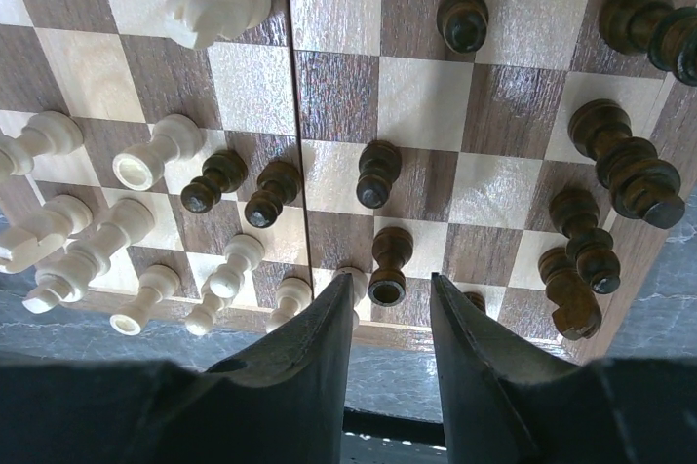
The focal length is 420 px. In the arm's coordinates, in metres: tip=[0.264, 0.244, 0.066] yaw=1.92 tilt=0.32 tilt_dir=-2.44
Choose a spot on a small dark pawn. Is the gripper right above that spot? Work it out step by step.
Small dark pawn: pixel (394, 239)
Where the gripper would land: (391, 279)
Offset right in the image ≈ -0.001 m
Offset up in the image ≈ 0.005 m
Image right, in the arm's axes = (cos(yaw), sin(yaw)) = (cos(1.92), sin(1.92)) = (-0.342, 0.940)
Image up, in the arm's axes = (-sin(yaw), cos(yaw)) = (-0.940, -0.342)
Move = offset right × image right + offset up × image up = -0.001 × (-0.342, 0.940) + 0.005 × (-0.940, -0.342) = (-0.004, -0.003) m
Target = tip + move = (0.264, 0.244) + (-0.004, -0.003) = (0.260, 0.241) m
Length of the move = √((-0.004)² + (-0.003)²) = 0.005 m
Lined up (within 0.02 m)? 0.005 < 0.02, so yes
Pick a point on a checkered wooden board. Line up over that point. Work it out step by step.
Checkered wooden board: pixel (342, 77)
Where the gripper would land: (391, 279)
Offset right in the image ≈ -0.018 m
Offset up in the image ≈ 0.064 m
Image right, in the arm's axes = (cos(yaw), sin(yaw)) = (cos(1.92), sin(1.92)) = (-0.342, 0.940)
Image up, in the arm's axes = (-sin(yaw), cos(yaw)) = (-0.940, -0.342)
Move = offset right × image right + offset up × image up = -0.018 × (-0.342, 0.940) + 0.064 × (-0.940, -0.342) = (-0.054, -0.039) m
Target = tip + move = (0.264, 0.244) + (-0.054, -0.039) = (0.210, 0.205) m
Length of the move = √((-0.054)² + (-0.039)²) = 0.067 m
Lined up before moving (within 0.02 m)? 0.067 ≥ 0.02, so no
